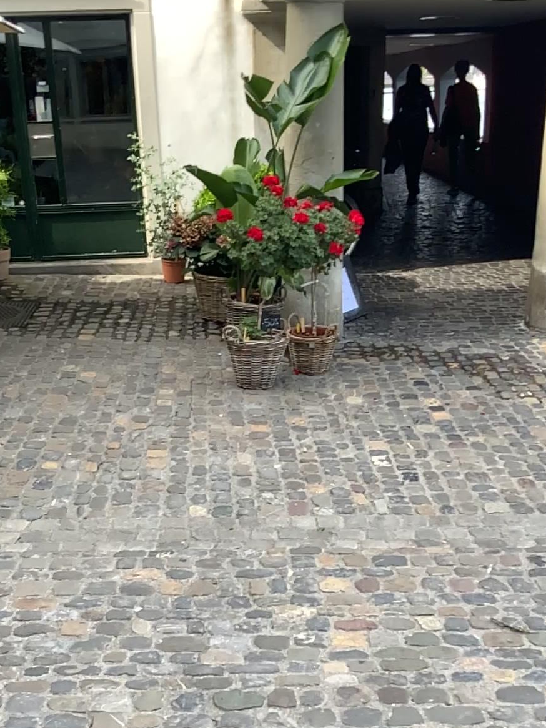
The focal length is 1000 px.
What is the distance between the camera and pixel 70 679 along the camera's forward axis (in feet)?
8.92

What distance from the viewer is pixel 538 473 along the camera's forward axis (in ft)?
14.2

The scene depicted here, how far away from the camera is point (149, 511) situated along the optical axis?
3.91 meters

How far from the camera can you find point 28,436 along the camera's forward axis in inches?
188

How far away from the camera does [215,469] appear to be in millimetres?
4383

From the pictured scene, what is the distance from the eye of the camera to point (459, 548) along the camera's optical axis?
3604 mm

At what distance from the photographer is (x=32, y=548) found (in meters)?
3.56

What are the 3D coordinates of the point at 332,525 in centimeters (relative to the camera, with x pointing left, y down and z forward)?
(-23, 62, 380)

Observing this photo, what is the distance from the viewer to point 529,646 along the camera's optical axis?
9.59ft

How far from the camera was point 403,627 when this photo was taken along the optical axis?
3030mm
